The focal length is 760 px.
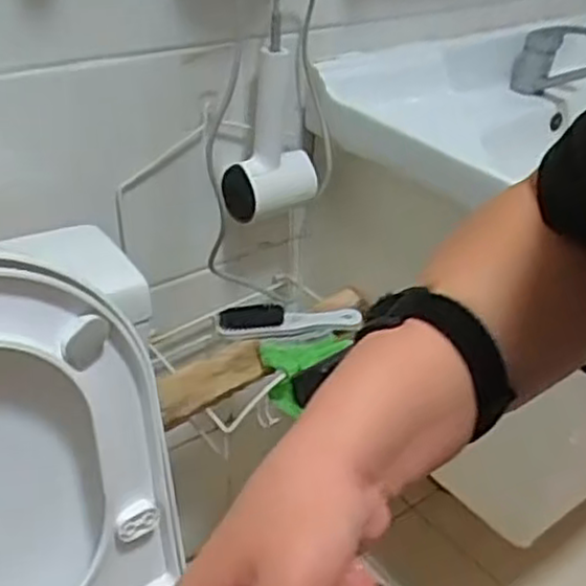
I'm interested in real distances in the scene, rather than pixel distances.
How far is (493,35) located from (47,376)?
0.875 meters

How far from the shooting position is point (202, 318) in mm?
1046

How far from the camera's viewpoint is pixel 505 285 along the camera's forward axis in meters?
0.359

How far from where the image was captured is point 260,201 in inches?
36.47

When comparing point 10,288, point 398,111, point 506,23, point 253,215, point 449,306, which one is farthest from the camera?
point 506,23

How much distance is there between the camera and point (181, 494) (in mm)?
1231

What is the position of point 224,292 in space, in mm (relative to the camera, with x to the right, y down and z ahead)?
(-94, -1, 1037)

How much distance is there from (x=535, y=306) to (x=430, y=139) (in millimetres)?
761

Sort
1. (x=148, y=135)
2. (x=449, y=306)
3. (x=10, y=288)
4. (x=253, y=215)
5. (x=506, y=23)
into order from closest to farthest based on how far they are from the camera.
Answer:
(x=449, y=306)
(x=10, y=288)
(x=148, y=135)
(x=253, y=215)
(x=506, y=23)

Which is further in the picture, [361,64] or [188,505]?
[188,505]

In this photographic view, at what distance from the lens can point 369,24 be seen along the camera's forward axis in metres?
0.984

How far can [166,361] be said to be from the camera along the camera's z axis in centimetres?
103.0

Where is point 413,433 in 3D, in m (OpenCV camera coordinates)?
(0.052, 0.060, 0.334)

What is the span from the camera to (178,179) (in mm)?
895

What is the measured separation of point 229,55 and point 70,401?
443 mm

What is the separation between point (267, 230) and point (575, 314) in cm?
70.5

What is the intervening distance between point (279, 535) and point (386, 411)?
0.239 feet

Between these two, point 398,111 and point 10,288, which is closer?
point 10,288

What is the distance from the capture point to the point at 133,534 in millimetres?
700

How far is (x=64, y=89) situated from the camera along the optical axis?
2.441 ft

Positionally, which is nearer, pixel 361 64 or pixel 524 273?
pixel 524 273

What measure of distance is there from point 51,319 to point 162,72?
1.105ft

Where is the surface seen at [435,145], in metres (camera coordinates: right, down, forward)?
(0.208, -0.214, 1.097)
